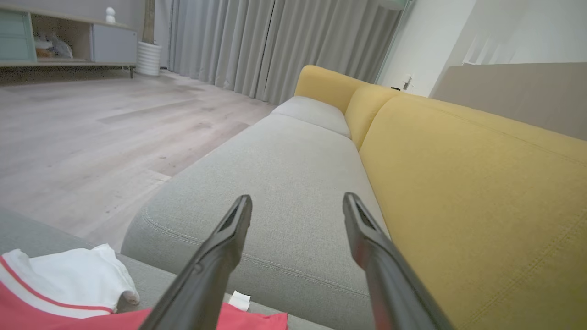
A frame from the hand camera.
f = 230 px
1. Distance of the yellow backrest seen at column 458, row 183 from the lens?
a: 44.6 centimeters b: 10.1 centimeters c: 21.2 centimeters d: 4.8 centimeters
a: 44.6 centimeters
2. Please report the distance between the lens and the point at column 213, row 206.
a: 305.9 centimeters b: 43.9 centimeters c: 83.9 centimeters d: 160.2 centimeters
b: 43.9 centimeters
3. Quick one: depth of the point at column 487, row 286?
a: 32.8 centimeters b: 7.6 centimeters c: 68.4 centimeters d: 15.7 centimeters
a: 32.8 centimeters
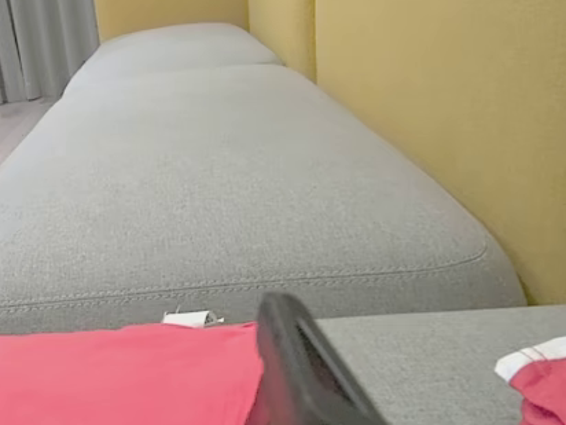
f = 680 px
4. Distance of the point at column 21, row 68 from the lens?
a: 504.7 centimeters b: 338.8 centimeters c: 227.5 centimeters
b: 338.8 centimeters
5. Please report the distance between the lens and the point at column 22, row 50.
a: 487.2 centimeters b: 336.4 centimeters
b: 336.4 centimeters
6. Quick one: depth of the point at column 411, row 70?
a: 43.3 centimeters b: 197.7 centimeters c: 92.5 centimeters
c: 92.5 centimeters
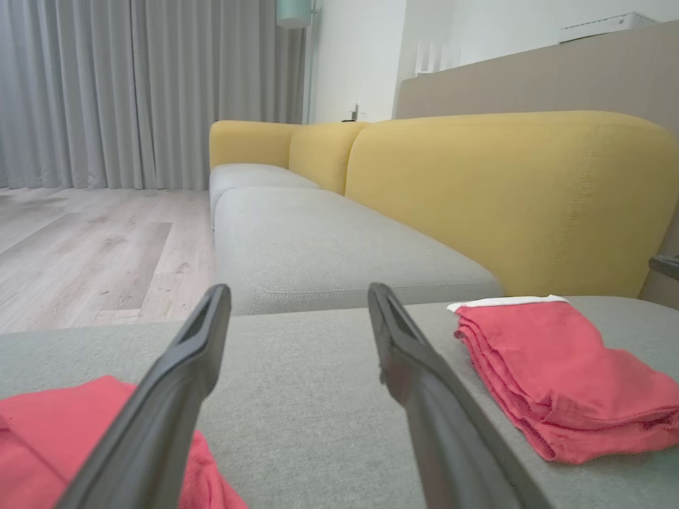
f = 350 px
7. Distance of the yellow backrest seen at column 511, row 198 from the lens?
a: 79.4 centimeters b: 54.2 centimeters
a: 79.4 centimeters
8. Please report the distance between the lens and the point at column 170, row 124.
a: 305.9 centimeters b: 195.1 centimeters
a: 305.9 centimeters
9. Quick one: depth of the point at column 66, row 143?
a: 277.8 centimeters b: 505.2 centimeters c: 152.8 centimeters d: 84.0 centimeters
a: 277.8 centimeters
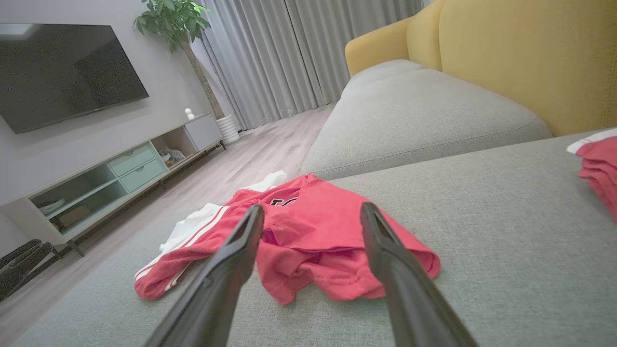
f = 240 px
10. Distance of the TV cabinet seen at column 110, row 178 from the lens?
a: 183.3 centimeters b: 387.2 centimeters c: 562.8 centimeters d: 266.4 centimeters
a: 183.3 centimeters
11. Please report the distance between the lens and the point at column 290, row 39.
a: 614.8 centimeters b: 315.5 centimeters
b: 315.5 centimeters
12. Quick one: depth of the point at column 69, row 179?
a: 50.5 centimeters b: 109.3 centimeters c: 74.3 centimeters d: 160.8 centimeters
d: 160.8 centimeters
